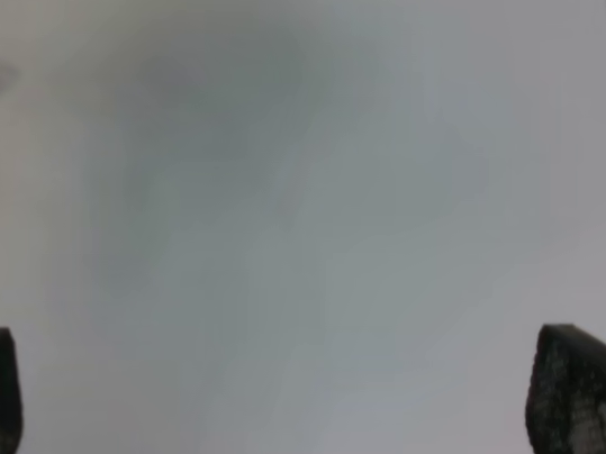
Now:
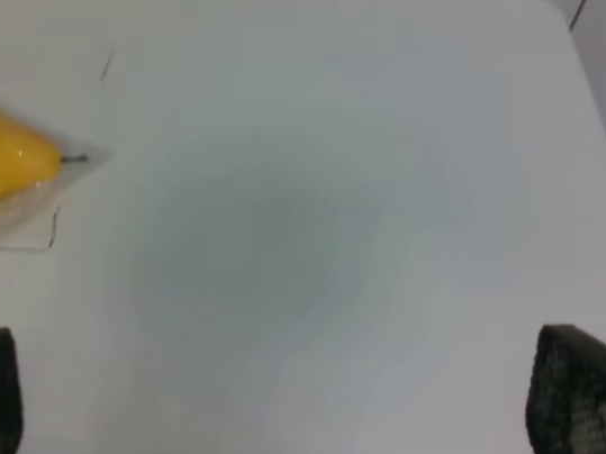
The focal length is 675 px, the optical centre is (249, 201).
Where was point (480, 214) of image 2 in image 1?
[450, 158]
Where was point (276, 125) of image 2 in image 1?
[218, 36]
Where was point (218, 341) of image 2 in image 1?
[146, 329]
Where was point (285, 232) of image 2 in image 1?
[225, 186]
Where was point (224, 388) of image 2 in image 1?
[152, 388]
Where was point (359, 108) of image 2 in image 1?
[320, 11]
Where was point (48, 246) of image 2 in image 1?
out of view
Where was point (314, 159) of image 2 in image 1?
[263, 85]
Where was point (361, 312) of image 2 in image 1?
[308, 289]
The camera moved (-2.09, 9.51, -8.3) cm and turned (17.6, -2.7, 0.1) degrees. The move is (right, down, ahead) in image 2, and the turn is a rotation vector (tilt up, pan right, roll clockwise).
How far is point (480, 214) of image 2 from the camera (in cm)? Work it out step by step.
In image 1: (450, 158)
Lens distortion: small
Without the rotation = (450, 158) rotated by (-17.6, 2.7, -0.1) degrees = (492, 369)
Disparity in y = 369 - 214 = 155 px
Pixels from centre = 369 - 201 = 168 px
Depth = (focal length × move down - pixels from centre × move ahead) / disparity = (675 × 9.51 - 168 × (-8.3)) / 155 = (6419.25 - (-1394.4)) / 155 = 7813.65 / 155 = 50.4 cm
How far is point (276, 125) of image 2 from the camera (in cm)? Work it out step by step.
In image 1: (218, 36)
Lens distortion: small
Without the rotation = (218, 36) rotated by (-17.6, 2.7, -0.1) degrees = (250, 247)
Disparity in y = 247 - 125 = 122 px
Pixels from centre = 247 - 201 = 46 px
Depth = (focal length × move down - pixels from centre × move ahead) / disparity = (675 × 9.51 - 46 × (-8.3)) / 122 = (6419.25 - (-381.8)) / 122 = 6801.05 / 122 = 55.7 cm
